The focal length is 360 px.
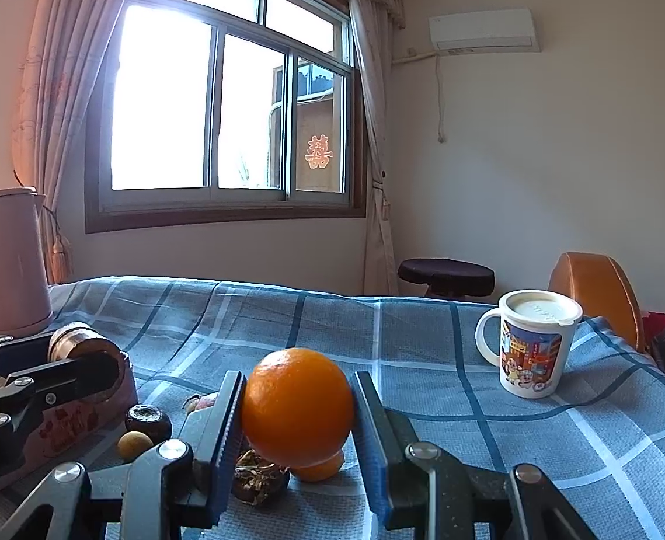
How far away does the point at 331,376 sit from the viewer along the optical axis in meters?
0.10

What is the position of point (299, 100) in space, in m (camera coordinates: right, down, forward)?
(-0.177, -1.030, 2.000)

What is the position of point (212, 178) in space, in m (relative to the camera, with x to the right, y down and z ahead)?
(-0.545, -0.427, 1.556)

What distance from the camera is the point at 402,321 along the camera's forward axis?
45.0cm

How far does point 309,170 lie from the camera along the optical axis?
2.21 meters

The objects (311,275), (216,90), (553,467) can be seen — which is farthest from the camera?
(311,275)

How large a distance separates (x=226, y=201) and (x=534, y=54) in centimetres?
226.8

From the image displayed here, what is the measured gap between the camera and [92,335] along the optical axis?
0.446 feet

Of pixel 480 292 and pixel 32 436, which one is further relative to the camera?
pixel 480 292

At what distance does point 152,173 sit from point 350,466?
4.822ft

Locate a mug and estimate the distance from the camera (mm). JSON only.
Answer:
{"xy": [533, 348], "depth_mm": 315}

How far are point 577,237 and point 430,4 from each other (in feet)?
6.71

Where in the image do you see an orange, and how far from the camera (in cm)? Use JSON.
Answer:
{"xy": [298, 406], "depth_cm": 9.5}

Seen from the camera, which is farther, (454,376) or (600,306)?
(600,306)

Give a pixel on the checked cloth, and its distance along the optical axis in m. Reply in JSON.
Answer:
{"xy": [540, 443], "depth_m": 0.252}

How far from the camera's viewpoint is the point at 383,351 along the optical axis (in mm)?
423

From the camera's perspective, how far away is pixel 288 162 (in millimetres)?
1950

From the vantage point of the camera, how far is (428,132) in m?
2.45

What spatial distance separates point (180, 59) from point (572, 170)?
7.657ft

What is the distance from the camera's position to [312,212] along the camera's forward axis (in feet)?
6.82
